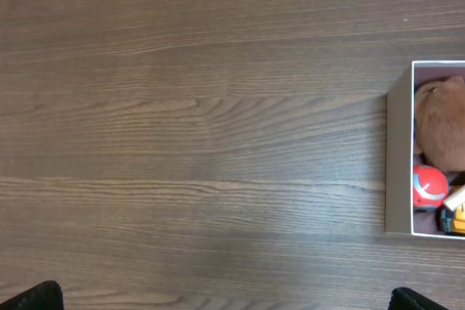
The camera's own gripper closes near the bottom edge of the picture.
> Find the left/right offset of the brown plush seen at x=459, y=120 relative to the tips of the gripper. Roughly is fine.
Roughly 25 cm to the right.
> Would you need to slide right to line up with the red ball seen at x=429, y=184?
Yes.
> In the approach direction, what's the distance between the fingertips and the red ball seen at x=429, y=184? Roughly is fine.
Something like 26 cm.
